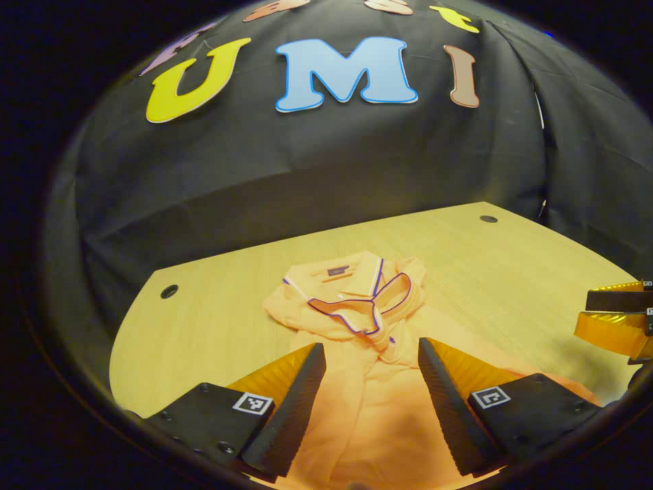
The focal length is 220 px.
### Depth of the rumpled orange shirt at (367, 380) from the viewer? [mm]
about 188 mm

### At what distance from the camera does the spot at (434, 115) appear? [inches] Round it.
about 18 in

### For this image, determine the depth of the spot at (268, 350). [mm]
about 260 mm

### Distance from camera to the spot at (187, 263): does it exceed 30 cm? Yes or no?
yes

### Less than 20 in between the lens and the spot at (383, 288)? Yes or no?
yes

